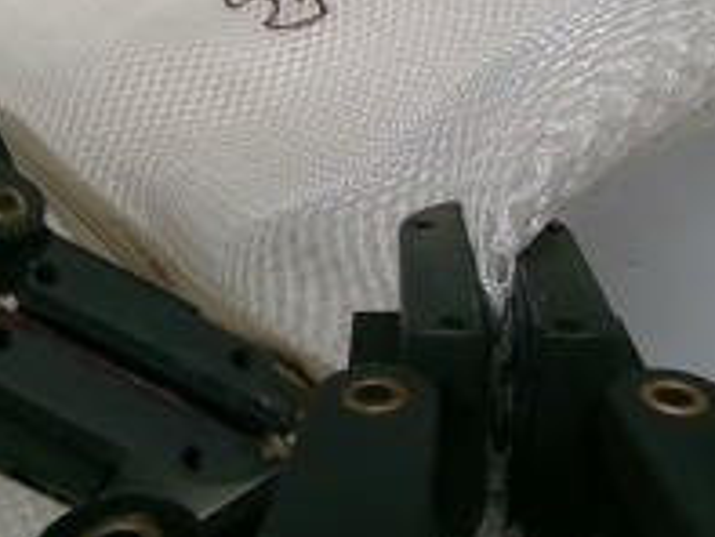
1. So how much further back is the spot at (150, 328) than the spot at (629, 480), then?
1.9 inches behind.
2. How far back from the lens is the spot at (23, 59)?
Somewhere near 10.1 inches.
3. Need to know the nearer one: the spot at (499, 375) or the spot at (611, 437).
The spot at (611, 437) is closest.
